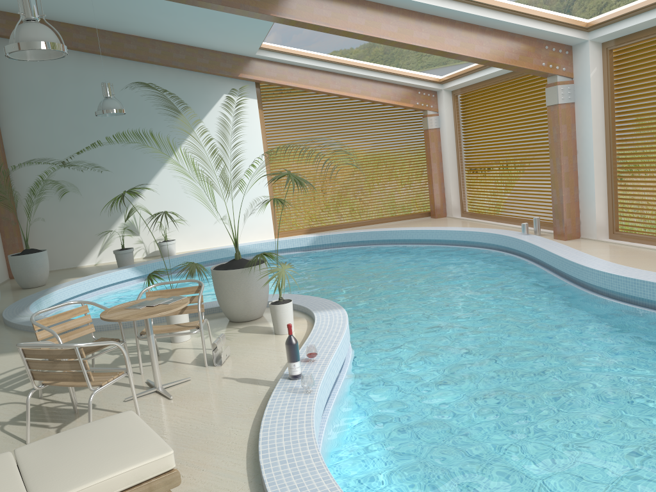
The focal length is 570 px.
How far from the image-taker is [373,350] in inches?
231

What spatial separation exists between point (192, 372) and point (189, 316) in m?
2.03

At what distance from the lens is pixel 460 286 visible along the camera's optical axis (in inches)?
319

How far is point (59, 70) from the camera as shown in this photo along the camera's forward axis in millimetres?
11966

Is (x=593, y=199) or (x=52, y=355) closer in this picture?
(x=52, y=355)

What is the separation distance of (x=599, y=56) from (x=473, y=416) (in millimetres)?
6742

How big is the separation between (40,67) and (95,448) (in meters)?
11.3

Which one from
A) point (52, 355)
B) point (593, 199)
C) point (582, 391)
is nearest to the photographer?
point (52, 355)

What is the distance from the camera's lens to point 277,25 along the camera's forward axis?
2088cm

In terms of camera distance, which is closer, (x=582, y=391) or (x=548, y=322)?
(x=582, y=391)

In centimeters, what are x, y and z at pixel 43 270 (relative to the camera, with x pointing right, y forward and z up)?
(-527, 1052, -46)

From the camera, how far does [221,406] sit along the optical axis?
14.0 ft

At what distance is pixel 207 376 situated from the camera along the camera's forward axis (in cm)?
493

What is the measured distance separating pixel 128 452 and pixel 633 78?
8.64 metres

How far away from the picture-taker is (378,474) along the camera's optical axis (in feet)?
11.8

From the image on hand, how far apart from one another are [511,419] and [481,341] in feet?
5.70

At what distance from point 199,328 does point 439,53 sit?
5.74 meters

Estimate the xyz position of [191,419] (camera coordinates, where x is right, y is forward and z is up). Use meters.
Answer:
(-0.98, 4.09, -1.25)

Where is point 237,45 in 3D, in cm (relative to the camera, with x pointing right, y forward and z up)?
(-186, 1163, 411)

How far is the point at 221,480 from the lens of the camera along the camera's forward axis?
3.24 meters

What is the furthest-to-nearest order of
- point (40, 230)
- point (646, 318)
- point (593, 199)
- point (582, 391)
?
point (40, 230)
point (593, 199)
point (646, 318)
point (582, 391)

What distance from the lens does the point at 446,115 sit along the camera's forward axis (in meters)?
13.5

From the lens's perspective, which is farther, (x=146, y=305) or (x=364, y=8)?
(x=364, y=8)
